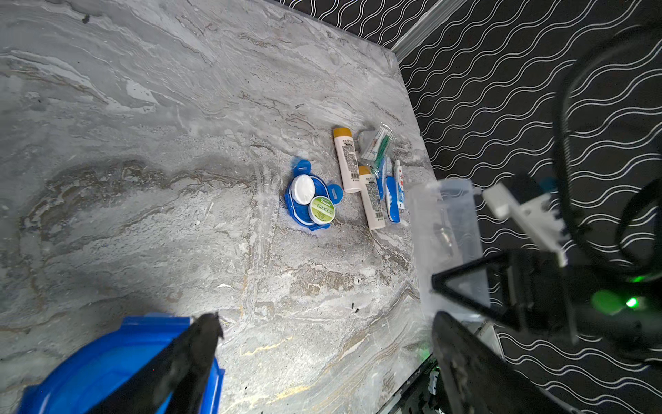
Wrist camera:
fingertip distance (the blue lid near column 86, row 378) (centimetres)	11.9
